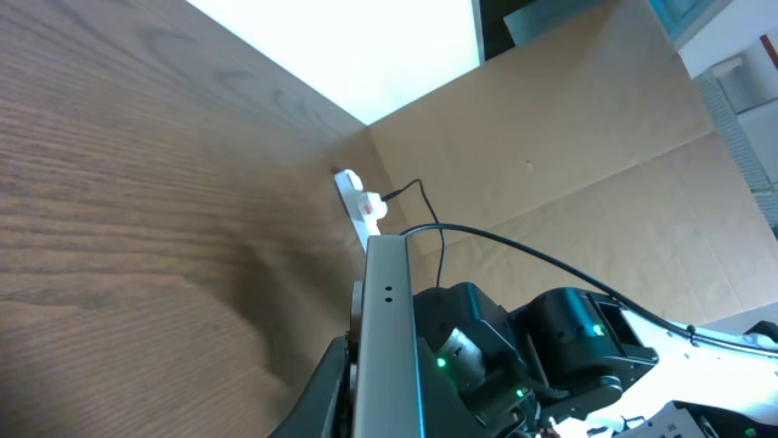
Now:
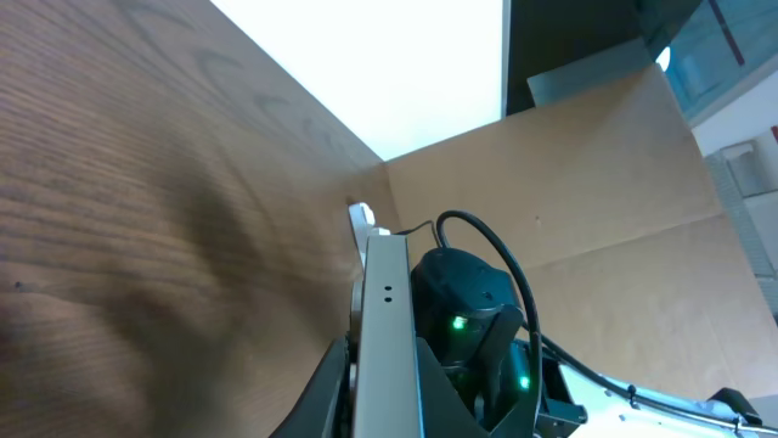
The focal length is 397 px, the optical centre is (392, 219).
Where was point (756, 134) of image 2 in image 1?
[745, 46]
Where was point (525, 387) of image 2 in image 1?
moved
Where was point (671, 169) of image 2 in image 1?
[659, 93]
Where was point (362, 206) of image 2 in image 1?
[348, 173]
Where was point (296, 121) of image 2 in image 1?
[265, 93]
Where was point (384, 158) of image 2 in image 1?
[366, 122]
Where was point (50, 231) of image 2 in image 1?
[5, 236]
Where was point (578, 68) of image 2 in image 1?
[553, 0]
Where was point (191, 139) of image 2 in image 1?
[151, 123]
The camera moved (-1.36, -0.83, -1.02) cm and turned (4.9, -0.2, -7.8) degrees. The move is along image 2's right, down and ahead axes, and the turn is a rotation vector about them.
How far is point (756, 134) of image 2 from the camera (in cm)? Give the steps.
In image 1: (745, 46)
Lens distortion: small
With the camera's turn undone = (745, 46) rotated by (-4.9, 0.2, 7.8) degrees = (755, 132)
Shift in y = 132 − 134 = -2 px, too small to triangulate
Estimated depth ≈ 236.4 cm
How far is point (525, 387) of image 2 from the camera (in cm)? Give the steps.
In image 1: it moved, so can't triangulate
Estimated depth ≈ 23.1 cm
